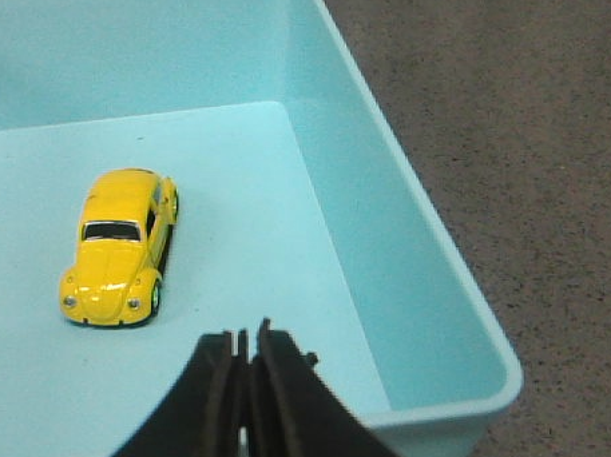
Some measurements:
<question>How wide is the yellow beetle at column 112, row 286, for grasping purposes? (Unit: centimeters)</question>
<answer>Roughly 5 cm.</answer>
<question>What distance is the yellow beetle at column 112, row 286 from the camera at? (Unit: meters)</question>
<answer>Roughly 0.31 m.</answer>
